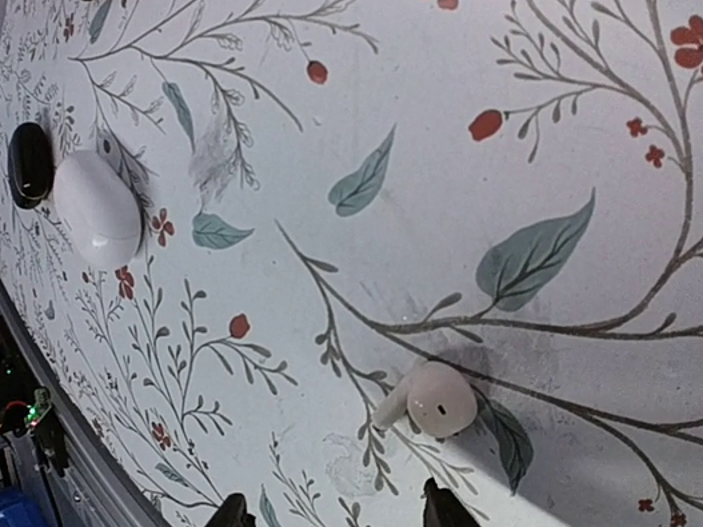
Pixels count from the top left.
From the camera, how far is the white stemmed earbud located at (431, 399)?
Answer: 9.8 cm
Is it the case that the spot at (594, 354) lies farther from the camera than the spot at (98, 474)? (yes/no)
Answer: no
Does the spot at (466, 291) lie farther from the camera than the spot at (318, 358)? (yes/no)
Answer: no
